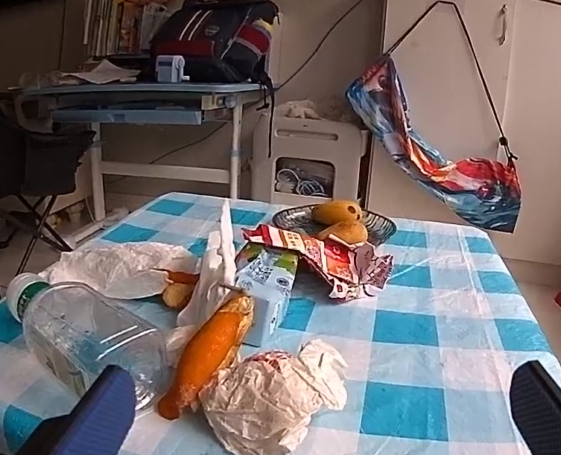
Input: Not the pixel distance, the real one: how far is the surface at (559, 98) from the surface at (103, 299)? Report lengths in inches. Return JSON.
Output: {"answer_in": 56.1}
Input: How much more distant from the viewpoint is the surface at (559, 98) than the surface at (504, 375)? Report lengths in inches. Return JSON.
Output: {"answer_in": 35.7}
Input: camera to the surface at (48, 412) distance pls
Report lengths in inches. Return JSON.
Output: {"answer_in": 9.7}
Input: does the surface at (150, 296) sit closer to the lens than the surface at (317, 26) does
Return JSON.
Output: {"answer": true}
Input: How much extra distance from the camera does the surface at (276, 322) have compared with the surface at (103, 299)? Report lengths in inches. Return JSON.
Output: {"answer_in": 3.0}
Input: Give an estimate of the distance between the surface at (48, 412) and the surface at (317, 26). Report lengths in inches. Return JSON.
Output: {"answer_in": 61.7}
Input: What's the distance between the surface at (276, 322) and the surface at (150, 296)? Report lengths in inches. Return JSON.
Output: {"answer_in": 5.0}
